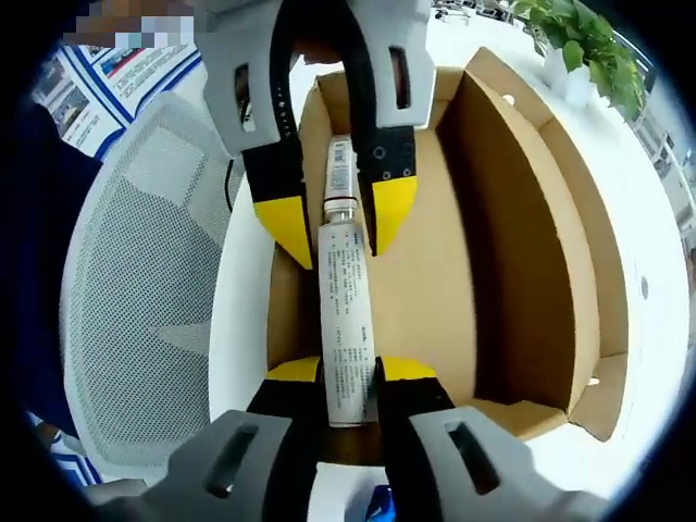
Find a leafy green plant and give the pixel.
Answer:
(582,44)

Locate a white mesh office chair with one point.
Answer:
(141, 283)

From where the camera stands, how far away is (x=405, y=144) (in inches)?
3.17

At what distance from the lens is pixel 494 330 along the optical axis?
5.75 inches

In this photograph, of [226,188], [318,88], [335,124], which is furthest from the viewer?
[226,188]

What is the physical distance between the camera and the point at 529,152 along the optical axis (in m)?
0.11

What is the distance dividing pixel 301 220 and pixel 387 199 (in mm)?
37

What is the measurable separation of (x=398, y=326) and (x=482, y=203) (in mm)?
127

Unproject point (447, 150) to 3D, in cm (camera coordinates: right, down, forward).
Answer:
(10.9, -11.8, 21.7)

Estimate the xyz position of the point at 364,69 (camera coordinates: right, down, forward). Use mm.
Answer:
(6, -68, 62)

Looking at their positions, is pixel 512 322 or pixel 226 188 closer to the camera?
pixel 512 322

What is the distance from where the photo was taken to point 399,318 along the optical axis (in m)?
0.17

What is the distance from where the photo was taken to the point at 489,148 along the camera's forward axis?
147 mm

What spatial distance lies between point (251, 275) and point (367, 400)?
16.0 cm

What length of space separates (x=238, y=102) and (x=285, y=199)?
0.04m

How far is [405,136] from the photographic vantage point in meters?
0.08

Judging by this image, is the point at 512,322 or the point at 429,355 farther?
the point at 429,355

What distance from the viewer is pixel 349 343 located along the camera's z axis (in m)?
0.10

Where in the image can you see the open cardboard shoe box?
[511,239]

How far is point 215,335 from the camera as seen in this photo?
18.9 centimetres

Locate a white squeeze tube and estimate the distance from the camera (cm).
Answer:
[346,315], 10.7 cm
